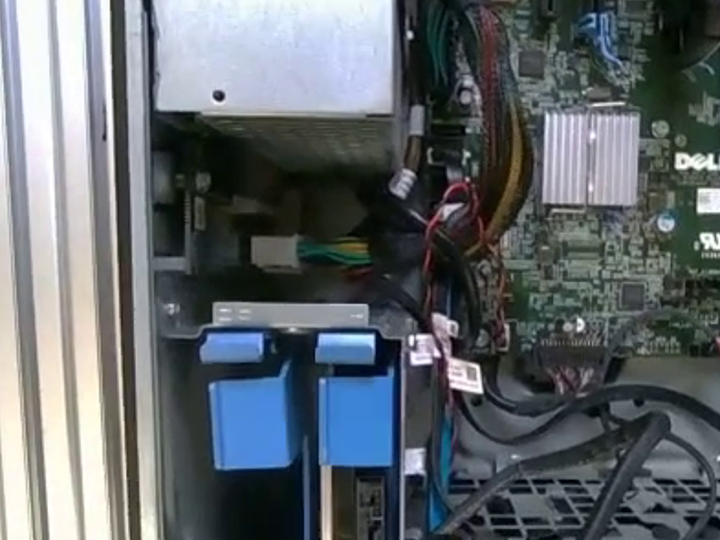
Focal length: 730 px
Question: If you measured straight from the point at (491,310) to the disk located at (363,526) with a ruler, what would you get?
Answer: 15.2cm

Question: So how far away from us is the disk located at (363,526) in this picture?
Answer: 21.3cm

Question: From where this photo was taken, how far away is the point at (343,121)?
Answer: 20.4cm

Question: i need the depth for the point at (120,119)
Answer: 19.7cm

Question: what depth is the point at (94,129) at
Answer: 36.5cm

